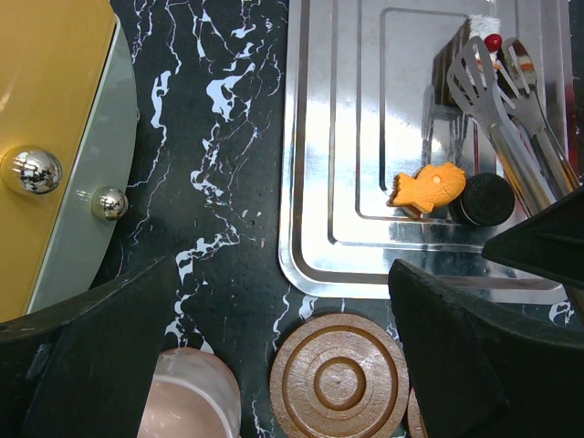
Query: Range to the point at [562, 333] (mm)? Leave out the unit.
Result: 71
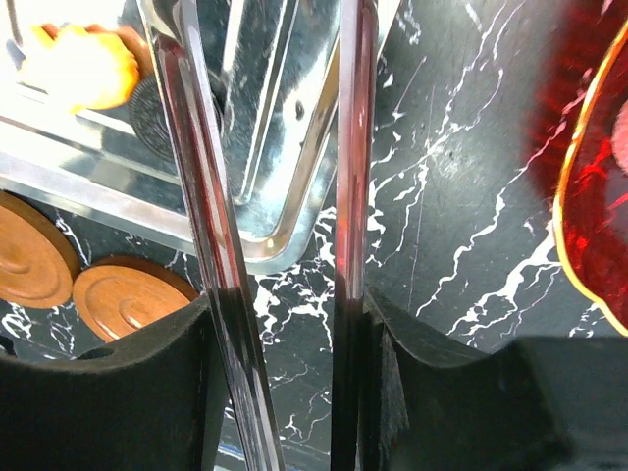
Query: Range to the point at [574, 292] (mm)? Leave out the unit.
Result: 224
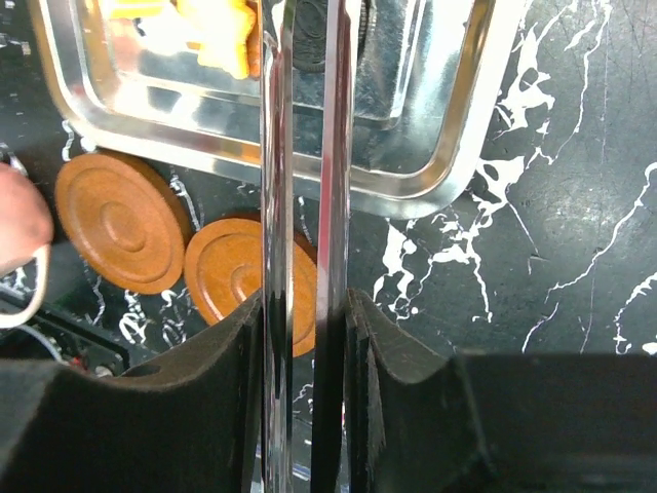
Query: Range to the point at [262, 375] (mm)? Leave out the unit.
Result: 107
